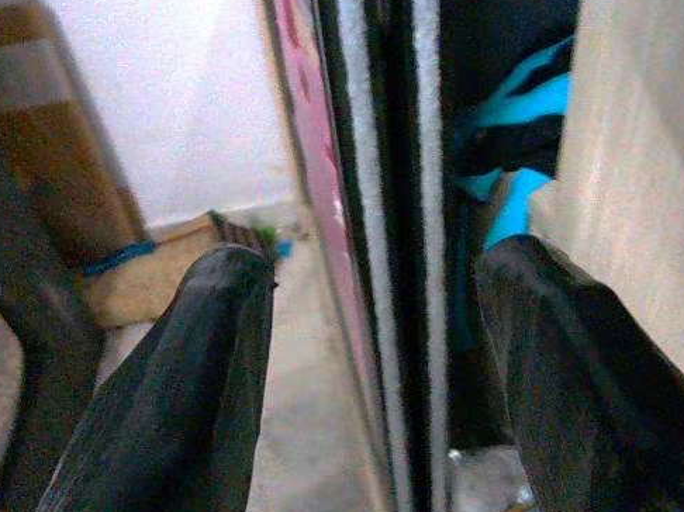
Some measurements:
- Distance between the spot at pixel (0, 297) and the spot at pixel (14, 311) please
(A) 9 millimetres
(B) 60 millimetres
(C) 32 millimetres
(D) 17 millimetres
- C
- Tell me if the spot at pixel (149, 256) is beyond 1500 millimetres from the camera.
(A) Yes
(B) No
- B
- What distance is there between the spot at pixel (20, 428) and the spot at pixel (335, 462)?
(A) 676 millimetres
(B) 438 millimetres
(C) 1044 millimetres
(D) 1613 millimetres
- B
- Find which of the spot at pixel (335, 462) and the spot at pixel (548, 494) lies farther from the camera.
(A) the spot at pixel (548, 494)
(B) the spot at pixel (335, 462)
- B
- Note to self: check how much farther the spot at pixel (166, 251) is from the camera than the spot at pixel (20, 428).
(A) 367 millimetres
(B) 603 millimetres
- A
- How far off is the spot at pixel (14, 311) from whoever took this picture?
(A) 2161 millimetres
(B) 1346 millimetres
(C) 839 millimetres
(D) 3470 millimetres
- C
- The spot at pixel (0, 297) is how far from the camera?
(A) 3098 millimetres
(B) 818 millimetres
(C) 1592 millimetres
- B
